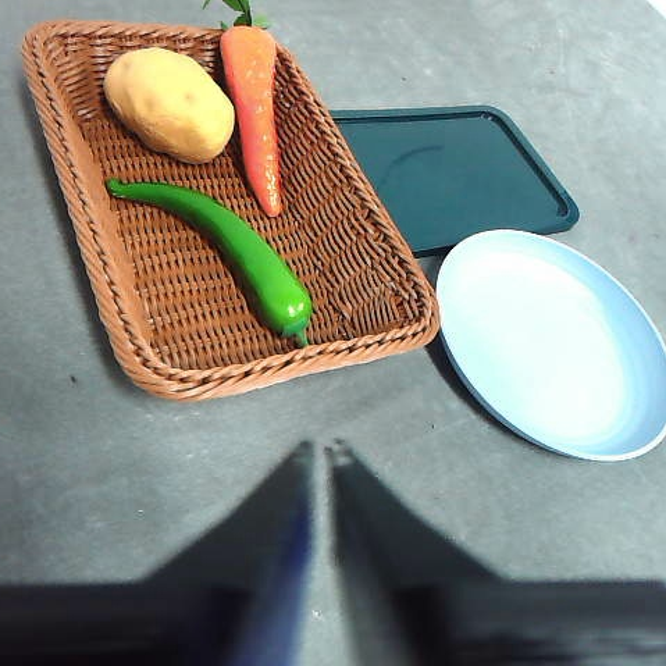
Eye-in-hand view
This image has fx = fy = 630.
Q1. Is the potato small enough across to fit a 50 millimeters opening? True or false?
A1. False.

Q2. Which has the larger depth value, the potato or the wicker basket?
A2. The potato.

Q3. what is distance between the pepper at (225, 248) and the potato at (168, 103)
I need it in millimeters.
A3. ~104 millimeters.

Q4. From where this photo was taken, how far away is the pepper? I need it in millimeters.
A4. ~400 millimeters.

